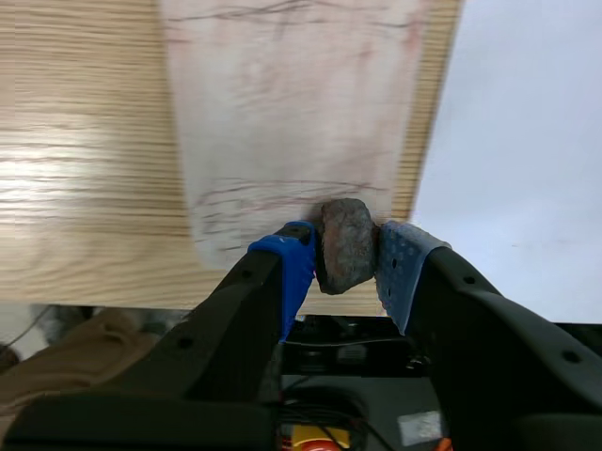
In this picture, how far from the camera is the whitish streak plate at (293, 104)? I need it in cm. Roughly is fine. 11
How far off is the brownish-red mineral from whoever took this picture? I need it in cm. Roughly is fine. 14
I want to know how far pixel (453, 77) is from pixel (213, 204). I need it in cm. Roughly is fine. 8
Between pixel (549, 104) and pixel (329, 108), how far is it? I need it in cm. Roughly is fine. 7
